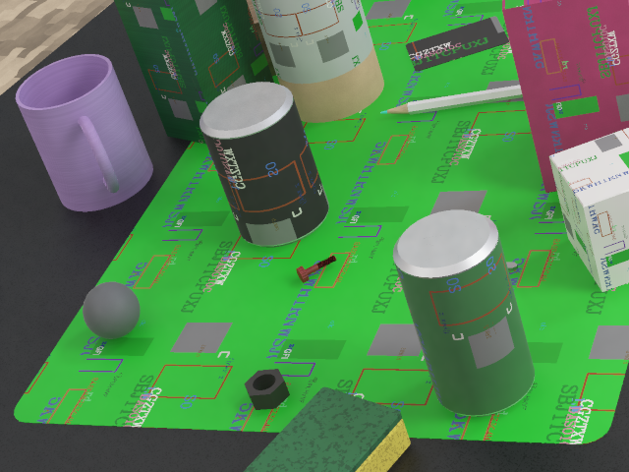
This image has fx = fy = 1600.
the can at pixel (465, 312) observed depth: 97 centimetres
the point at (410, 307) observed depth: 99 centimetres
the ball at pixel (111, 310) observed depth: 117 centimetres
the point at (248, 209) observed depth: 122 centimetres
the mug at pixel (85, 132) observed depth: 129 centimetres
